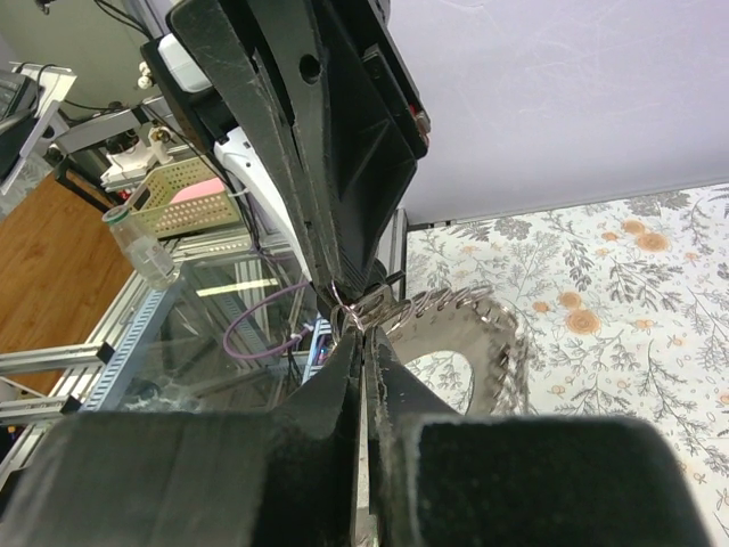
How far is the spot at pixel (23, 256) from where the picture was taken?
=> 1790 mm.
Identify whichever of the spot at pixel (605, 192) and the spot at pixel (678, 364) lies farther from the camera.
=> The spot at pixel (605, 192).
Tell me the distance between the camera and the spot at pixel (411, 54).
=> 660 mm.
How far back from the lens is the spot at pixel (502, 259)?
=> 684 mm.
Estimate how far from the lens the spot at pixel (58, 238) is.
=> 1943 mm.
